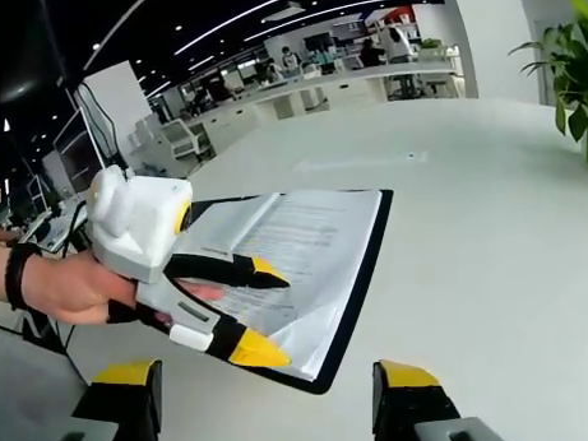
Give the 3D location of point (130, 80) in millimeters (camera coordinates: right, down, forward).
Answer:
(-2846, -2674, 3780)

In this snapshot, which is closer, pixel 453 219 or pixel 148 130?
pixel 453 219

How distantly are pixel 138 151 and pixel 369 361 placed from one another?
459.0 cm

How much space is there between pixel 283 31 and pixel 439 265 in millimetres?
6433

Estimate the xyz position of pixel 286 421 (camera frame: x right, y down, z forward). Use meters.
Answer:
(-0.001, 0.157, 0.170)

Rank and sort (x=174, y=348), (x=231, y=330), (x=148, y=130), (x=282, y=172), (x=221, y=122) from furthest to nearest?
(x=148, y=130)
(x=221, y=122)
(x=282, y=172)
(x=174, y=348)
(x=231, y=330)

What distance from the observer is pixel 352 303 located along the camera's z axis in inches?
9.97

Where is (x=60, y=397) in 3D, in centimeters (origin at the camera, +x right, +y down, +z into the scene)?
(-32.1, 24.1, 20.4)

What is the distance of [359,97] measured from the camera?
7.183 ft

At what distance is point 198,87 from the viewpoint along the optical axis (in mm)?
4864

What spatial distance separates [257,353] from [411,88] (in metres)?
4.688

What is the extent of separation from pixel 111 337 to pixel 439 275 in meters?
0.443

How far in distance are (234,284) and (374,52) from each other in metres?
5.275

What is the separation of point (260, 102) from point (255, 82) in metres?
2.976

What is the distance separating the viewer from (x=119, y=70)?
357.0cm

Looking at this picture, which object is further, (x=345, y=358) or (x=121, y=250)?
(x=345, y=358)

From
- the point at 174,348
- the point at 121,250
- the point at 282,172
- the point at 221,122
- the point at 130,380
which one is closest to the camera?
the point at 130,380

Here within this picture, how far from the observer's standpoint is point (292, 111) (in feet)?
10.797

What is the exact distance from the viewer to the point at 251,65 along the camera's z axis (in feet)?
16.802

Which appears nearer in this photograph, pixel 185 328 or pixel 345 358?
pixel 185 328

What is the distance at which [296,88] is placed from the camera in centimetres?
258.2

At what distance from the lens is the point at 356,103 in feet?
7.331

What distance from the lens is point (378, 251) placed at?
12.02 inches
